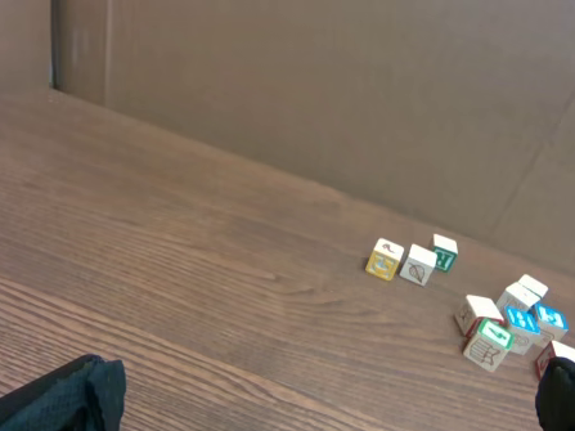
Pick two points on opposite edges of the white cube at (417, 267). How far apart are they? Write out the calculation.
Physical size ≈ 3.9 cm
Opposite edges: (412, 281), (425, 249)
Size in pixels = sqrt((425 - 412)^2 + (281 - 249)^2) = 35 px
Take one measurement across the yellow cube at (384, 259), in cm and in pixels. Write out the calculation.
Physical size ≈ 3.8 cm
Opposite edges: (378, 275), (392, 243)
Size in pixels = sqrt((392 - 378)^2 + (275 - 243)^2) = 35 px
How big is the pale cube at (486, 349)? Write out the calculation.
Physical size ≈ 4.0 cm
Opposite edges: (478, 363), (501, 326)
Size in pixels = sqrt((501 - 478)^2 + (363 - 326)^2) = 44 px
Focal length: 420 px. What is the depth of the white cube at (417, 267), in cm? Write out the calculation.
Depth = focal length * physical size / size in pixels = 420 * 3.9 / 35 = 46.8 cm
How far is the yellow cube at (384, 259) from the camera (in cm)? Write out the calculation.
Depth = focal length * physical size / size in pixels = 420 * 3.8 / 35 = 45.6 cm
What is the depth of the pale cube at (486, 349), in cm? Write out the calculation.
Depth = focal length * physical size / size in pixels = 420 * 4.0 / 44 = 38.2 cm
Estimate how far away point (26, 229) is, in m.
0.363
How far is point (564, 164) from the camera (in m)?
0.555
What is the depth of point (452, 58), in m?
0.536
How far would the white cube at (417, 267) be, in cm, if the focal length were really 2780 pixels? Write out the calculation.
Depth = focal length * physical size / size in pixels = 2780 * 3.9 / 35 = 309.8 cm
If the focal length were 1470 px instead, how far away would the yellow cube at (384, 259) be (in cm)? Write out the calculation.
Depth = focal length * physical size / size in pixels = 1470 * 3.8 / 35 = 159.6 cm
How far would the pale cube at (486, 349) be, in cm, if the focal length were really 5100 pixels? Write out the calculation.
Depth = focal length * physical size / size in pixels = 5100 * 4.0 / 44 = 463.6 cm
